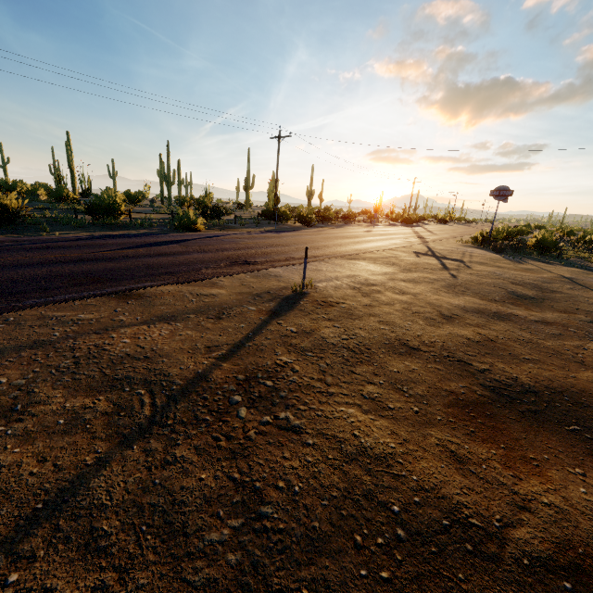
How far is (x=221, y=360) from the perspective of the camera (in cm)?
413

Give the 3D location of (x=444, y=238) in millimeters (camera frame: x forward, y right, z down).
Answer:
(27469, 13691, -5365)

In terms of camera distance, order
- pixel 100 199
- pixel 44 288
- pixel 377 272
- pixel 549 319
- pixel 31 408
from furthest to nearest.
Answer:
pixel 100 199 → pixel 377 272 → pixel 549 319 → pixel 44 288 → pixel 31 408

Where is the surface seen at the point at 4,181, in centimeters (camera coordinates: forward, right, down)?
(3212, -3167, -1250)

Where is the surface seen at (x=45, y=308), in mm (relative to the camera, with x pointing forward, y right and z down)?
(5176, -4375, 202)

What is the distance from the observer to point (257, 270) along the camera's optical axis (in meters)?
8.95

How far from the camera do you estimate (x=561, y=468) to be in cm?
303

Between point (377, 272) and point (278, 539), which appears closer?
point (278, 539)

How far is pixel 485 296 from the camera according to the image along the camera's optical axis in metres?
9.26

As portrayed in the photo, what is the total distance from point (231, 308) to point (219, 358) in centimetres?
195

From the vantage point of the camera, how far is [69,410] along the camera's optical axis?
2.97 m

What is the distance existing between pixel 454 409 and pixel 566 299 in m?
9.57

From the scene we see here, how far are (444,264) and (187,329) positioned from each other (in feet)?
41.6

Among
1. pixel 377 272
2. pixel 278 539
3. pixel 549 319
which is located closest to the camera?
pixel 278 539

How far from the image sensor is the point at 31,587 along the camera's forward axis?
167 centimetres

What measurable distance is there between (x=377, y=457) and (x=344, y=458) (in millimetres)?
331

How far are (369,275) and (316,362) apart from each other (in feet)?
20.9

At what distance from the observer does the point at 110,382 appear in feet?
11.3

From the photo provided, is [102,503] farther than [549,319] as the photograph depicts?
No

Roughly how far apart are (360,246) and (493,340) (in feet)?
36.7

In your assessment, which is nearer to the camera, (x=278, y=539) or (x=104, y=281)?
(x=278, y=539)

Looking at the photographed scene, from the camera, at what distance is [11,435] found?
2617mm

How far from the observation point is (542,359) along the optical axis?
17.8 ft
